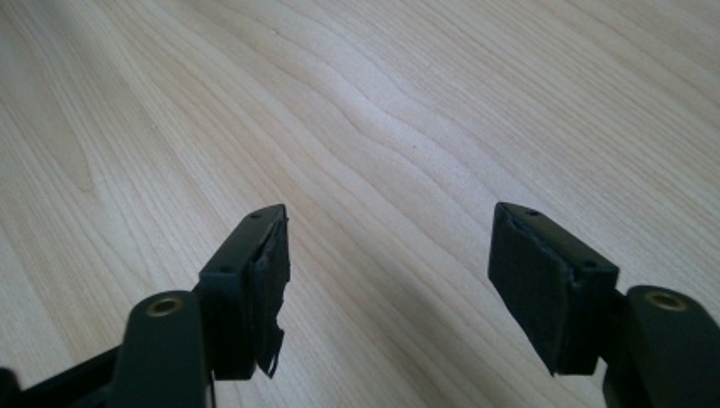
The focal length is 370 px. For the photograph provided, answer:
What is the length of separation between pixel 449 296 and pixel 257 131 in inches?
4.24

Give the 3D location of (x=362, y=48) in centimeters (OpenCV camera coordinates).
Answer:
(0.2, -7.4, 17.6)

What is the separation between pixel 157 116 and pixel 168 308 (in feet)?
0.449

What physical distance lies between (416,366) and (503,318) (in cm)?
3.6

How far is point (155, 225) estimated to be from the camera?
0.511 ft

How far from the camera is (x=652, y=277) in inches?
5.38

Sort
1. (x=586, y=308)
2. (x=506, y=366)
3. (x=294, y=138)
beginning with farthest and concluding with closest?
1. (x=294, y=138)
2. (x=506, y=366)
3. (x=586, y=308)

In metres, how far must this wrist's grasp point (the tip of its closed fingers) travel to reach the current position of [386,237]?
0.036

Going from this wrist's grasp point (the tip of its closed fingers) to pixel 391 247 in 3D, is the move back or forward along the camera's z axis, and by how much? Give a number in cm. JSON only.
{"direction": "forward", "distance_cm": 3.4}

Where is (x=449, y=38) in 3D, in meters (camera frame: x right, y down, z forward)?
(0.042, -0.078, 0.174)

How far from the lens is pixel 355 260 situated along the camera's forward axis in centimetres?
14.5

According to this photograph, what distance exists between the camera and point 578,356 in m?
0.071

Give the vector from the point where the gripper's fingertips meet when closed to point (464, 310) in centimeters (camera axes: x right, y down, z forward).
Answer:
(3.0, 3.3, 2.5)

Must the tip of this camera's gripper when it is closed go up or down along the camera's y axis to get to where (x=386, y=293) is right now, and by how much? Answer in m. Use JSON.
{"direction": "down", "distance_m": 0.028}

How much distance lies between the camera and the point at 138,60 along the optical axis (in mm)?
183

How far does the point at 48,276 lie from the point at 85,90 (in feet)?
0.295

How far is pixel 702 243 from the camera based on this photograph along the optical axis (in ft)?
0.456

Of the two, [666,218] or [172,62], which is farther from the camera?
[172,62]

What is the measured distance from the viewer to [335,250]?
0.147 meters

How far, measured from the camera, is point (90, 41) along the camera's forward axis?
0.189 m

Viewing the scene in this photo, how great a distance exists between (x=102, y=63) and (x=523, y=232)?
0.685 ft

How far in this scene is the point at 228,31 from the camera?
184mm

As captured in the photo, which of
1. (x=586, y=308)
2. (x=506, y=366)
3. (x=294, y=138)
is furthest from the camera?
(x=294, y=138)

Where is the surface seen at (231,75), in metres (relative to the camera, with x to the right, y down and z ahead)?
(-0.061, -0.061, 0.176)

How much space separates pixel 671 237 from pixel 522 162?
0.061m

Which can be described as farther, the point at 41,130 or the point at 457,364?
the point at 41,130

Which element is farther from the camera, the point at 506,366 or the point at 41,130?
the point at 41,130
